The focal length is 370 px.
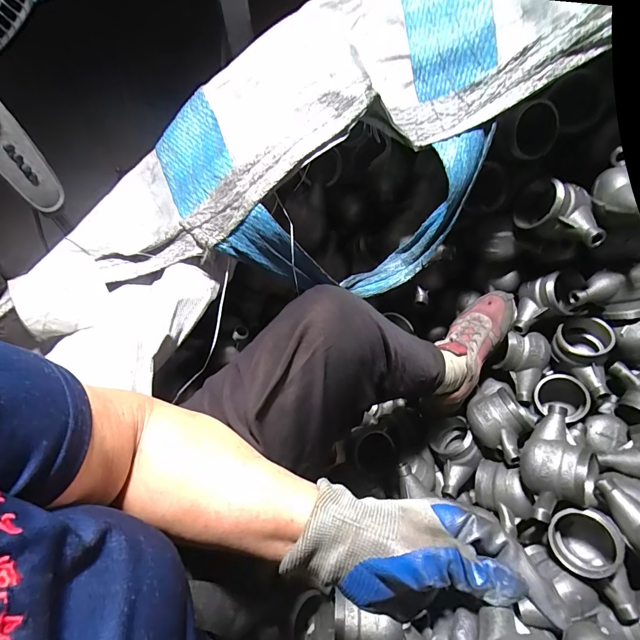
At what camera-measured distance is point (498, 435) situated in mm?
584

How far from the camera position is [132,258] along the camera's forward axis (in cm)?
47.1

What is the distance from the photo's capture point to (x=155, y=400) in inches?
12.29

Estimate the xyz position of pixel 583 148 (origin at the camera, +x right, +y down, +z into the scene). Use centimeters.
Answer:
(37.7, -24.6, 53.0)

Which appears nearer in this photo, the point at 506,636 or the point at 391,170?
the point at 506,636

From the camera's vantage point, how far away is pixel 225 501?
263 millimetres

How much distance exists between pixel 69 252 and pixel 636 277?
78.4 centimetres

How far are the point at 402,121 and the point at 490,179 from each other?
0.200 metres

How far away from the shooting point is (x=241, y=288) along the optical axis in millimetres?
605

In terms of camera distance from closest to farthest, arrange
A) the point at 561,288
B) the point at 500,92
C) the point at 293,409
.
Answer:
the point at 293,409 → the point at 500,92 → the point at 561,288

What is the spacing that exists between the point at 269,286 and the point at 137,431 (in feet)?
1.181

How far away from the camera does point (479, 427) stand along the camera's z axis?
0.603 m

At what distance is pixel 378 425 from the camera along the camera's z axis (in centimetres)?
69.0

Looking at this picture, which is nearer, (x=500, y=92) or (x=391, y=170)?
(x=500, y=92)

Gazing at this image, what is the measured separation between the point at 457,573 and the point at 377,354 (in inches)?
7.01

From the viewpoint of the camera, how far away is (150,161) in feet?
1.634

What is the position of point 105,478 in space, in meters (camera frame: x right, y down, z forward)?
(-0.140, 0.103, 0.241)

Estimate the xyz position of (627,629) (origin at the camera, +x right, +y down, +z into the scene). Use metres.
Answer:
(0.391, 0.394, 0.472)

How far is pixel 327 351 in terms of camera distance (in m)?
0.323

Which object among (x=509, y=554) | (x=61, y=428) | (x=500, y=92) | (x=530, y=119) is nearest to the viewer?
(x=61, y=428)

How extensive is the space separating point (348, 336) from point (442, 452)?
1.372 feet

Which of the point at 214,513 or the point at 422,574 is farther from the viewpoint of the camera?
the point at 214,513

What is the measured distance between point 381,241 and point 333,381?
0.384m
